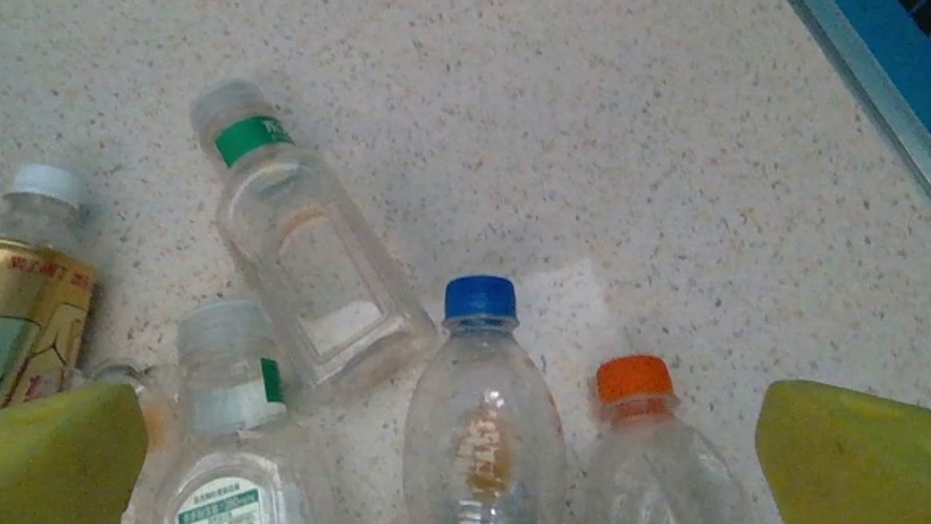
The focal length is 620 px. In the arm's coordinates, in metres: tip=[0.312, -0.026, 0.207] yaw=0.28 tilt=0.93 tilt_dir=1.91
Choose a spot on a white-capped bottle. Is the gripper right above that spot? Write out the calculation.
White-capped bottle: pixel (230, 470)
Where the gripper would land: (479, 459)
Gap right in the picture ≈ -0.091 m
Gap up in the picture ≈ -0.004 m
Picture right, in the arm's axes = (cos(yaw), sin(yaw)) = (cos(0.28), sin(0.28)) = (0.961, 0.276)
Picture up, in the arm's axes = (-sin(yaw), cos(yaw)) = (-0.276, 0.961)
Move = gap right × picture right + gap up × picture up = -0.091 × (0.961, 0.276) + (-0.004) × (-0.276, 0.961) = (-0.086, -0.029) m
Target = tip + move = (0.312, -0.026) + (-0.086, -0.029) = (0.226, -0.055) m
Length of the move = √((-0.086)² + (-0.029)²) = 0.091 m
Lined up (within 0.02 m)? 0.091 ≥ 0.02, so no
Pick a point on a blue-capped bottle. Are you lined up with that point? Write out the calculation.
Blue-capped bottle: pixel (484, 423)
Where the gripper would land: (479, 459)
Gap right in the picture ≈ 0.002 m
Gap up in the picture ≈ 0.012 m
Picture right, in the arm's axes = (cos(yaw), sin(yaw)) = (cos(0.28), sin(0.28)) = (0.961, 0.276)
Picture up, in the arm's axes = (-sin(yaw), cos(yaw)) = (-0.276, 0.961)
Move = gap right × picture right + gap up × picture up = 0.002 × (0.961, 0.276) + 0.012 × (-0.276, 0.961) = (-0.001, 0.012) m
Target = tip + move = (0.312, -0.026) + (-0.001, 0.012) = (0.311, -0.014) m
Length of the move = √((-0.001)² + 0.012²) = 0.012 m
Lined up (within 0.02 m)? 0.012 < 0.02, so yes
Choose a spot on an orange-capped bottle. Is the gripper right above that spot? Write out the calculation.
Orange-capped bottle: pixel (638, 431)
Where the gripper would land: (479, 459)
Gap right in the picture ≈ 0.060 m
Gap up in the picture ≈ 0.010 m
Picture right, in the arm's axes = (cos(yaw), sin(yaw)) = (cos(0.28), sin(0.28)) = (0.961, 0.276)
Picture up, in the arm's axes = (-sin(yaw), cos(yaw)) = (-0.276, 0.961)
Move = gap right × picture right + gap up × picture up = 0.060 × (0.961, 0.276) + 0.010 × (-0.276, 0.961) = (0.055, 0.026) m
Target = tip + move = (0.312, -0.026) + (0.055, 0.026) = (0.367, 0.000) m
Length of the move = √(0.055² + 0.026²) = 0.061 m
Lined up (within 0.02 m)? 0.061 ≥ 0.02, so no
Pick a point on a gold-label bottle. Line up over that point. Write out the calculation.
Gold-label bottle: pixel (0, 304)
Where the gripper would land: (479, 459)
Gap right in the picture ≈ -0.196 m
Gap up in the picture ≈ 0.058 m
Picture right, in the arm's axes = (cos(yaw), sin(yaw)) = (cos(0.28), sin(0.28)) = (0.961, 0.276)
Picture up, in the arm's axes = (-sin(yaw), cos(yaw)) = (-0.276, 0.961)
Move = gap right × picture right + gap up × picture up = -0.196 × (0.961, 0.276) + 0.058 × (-0.276, 0.961) = (-0.204, 0.002) m
Target = tip + move = (0.312, -0.026) + (-0.204, 0.002) = (0.108, -0.024) m
Length of the move = √((-0.204)² + 0.002²) = 0.204 m
Lined up before moving (within 0.02 m)? 0.204 ≥ 0.02, so no
